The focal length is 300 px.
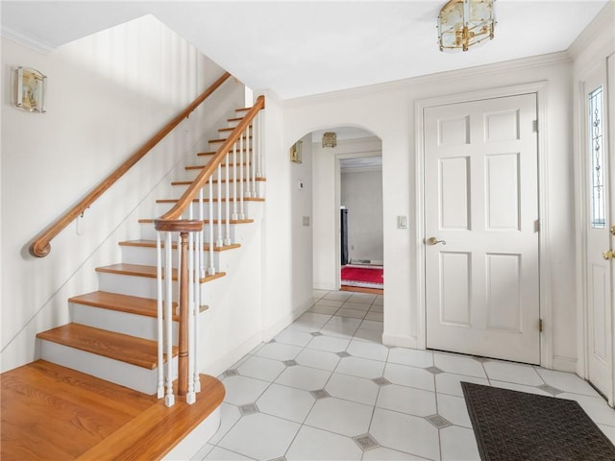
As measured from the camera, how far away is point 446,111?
2.66 metres

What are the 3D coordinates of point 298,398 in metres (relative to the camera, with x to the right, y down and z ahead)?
(-0.06, 1.14, 2.05)

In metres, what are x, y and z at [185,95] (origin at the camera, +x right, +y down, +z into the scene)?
(-1.43, -1.59, 3.55)

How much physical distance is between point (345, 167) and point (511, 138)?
5.69 m

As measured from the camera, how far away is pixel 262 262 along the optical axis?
3.03 meters

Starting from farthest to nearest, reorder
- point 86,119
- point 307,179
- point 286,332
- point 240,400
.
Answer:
point 307,179, point 286,332, point 86,119, point 240,400

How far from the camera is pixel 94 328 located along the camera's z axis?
221cm

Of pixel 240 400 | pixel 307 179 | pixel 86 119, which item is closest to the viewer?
pixel 240 400

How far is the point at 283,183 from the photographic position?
11.1 feet

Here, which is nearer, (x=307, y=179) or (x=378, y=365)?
(x=378, y=365)

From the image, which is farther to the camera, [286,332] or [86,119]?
[286,332]

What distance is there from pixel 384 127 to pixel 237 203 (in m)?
1.59

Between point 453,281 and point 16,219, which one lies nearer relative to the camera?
point 16,219

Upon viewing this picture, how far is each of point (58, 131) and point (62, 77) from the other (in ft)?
1.40

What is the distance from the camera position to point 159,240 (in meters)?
1.65

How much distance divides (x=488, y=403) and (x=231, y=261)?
6.84 feet

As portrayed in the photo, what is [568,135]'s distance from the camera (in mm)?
2330

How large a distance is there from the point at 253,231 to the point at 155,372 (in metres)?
1.45

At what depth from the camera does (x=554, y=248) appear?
2.37 metres

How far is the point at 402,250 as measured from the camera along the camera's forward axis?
2850 millimetres

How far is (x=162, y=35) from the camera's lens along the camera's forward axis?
3.23m

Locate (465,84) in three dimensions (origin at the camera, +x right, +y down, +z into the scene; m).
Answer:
(1.36, -1.25, 2.60)

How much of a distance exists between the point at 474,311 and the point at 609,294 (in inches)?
35.0
